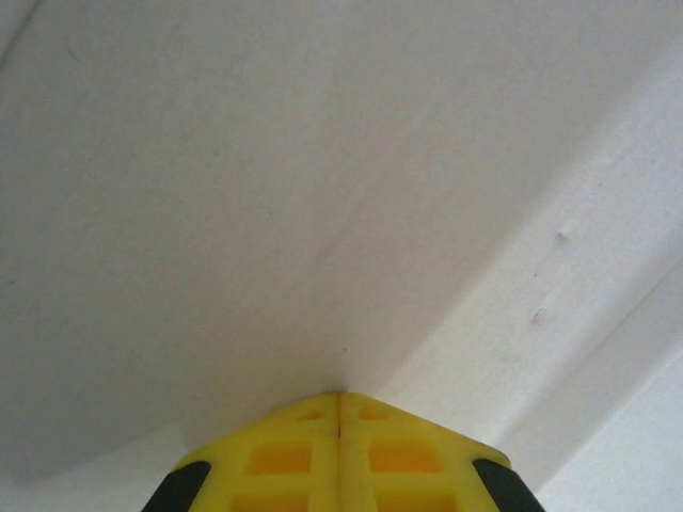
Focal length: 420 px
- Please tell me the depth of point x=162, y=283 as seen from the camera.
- 2.6 inches
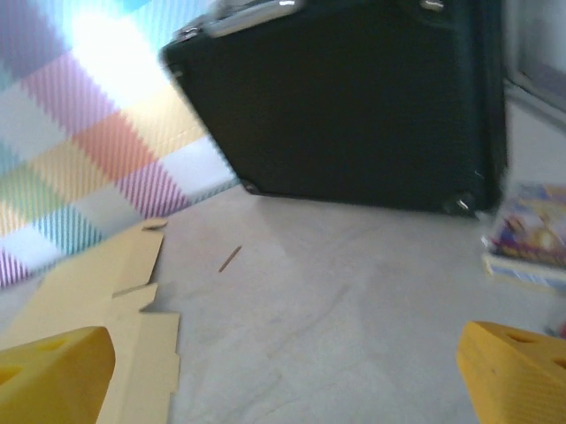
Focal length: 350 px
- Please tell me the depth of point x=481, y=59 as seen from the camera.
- 7.9 inches
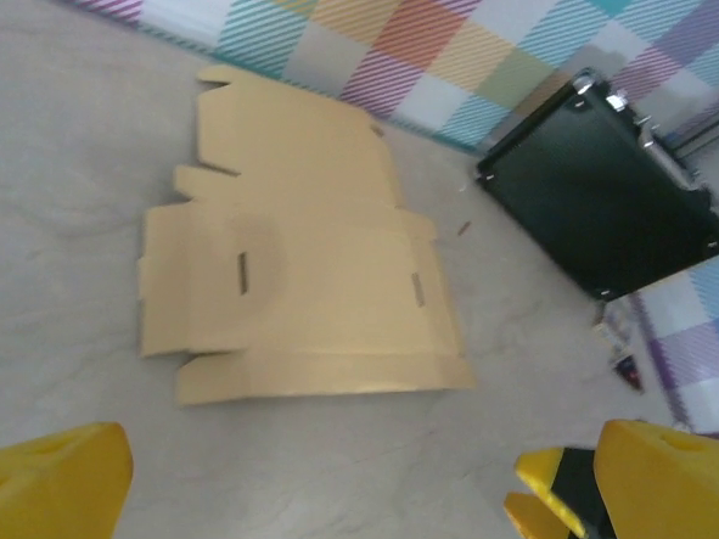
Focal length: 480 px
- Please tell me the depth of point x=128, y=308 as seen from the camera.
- 15.3 inches
